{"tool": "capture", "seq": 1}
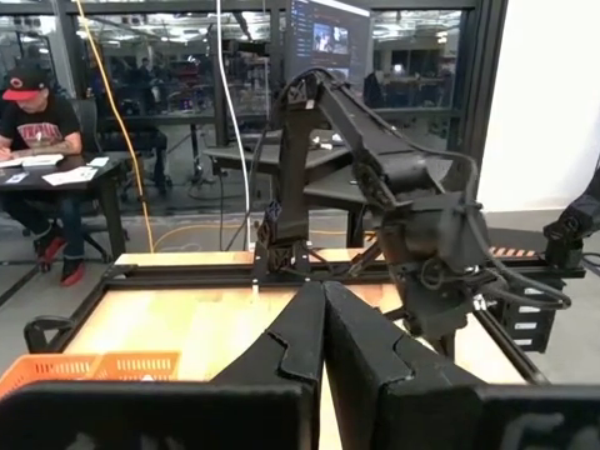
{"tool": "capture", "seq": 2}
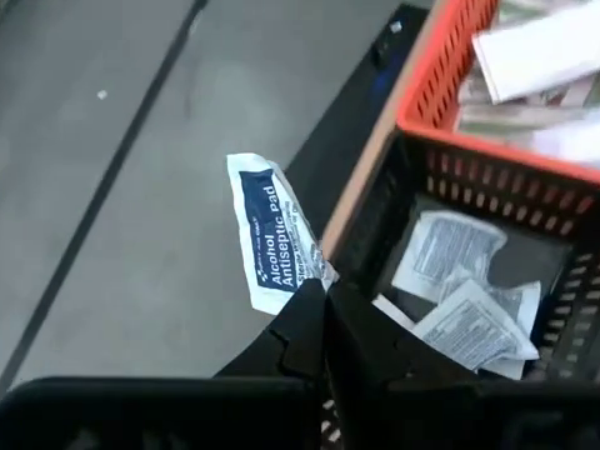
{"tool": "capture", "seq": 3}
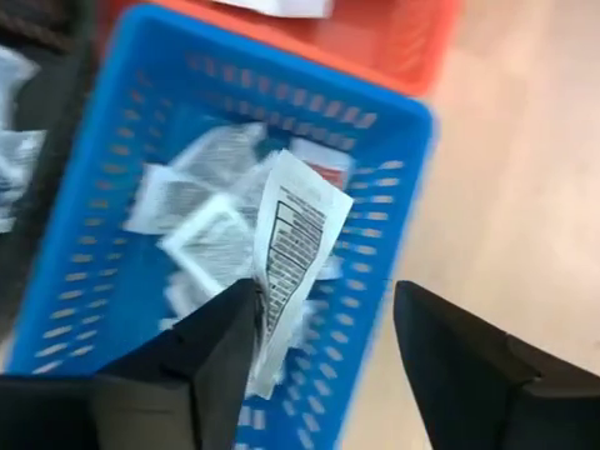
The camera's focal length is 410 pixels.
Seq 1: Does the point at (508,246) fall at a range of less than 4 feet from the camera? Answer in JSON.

{"value": true}

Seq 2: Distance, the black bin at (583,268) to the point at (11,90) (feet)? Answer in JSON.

{"value_ft": 7.6}

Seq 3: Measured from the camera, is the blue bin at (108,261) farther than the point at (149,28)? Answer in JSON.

{"value": true}

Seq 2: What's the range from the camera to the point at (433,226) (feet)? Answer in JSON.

{"value_ft": 0.7}

